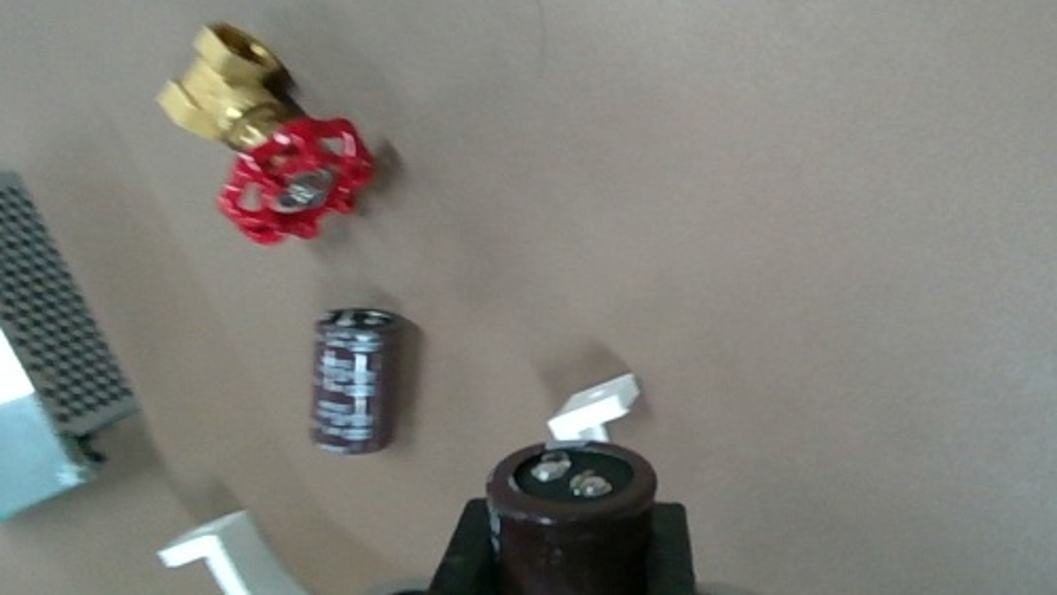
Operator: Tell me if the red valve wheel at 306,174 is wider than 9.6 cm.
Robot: nope
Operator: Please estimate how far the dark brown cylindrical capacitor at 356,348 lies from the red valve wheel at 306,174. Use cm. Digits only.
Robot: 6.1
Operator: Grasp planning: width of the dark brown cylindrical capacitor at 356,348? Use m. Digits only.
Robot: 0.027
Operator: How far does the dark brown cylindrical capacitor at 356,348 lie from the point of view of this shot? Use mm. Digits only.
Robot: 280
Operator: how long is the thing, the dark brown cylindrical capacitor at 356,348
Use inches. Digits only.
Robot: 2.0
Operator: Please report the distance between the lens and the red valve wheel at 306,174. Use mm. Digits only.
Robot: 260
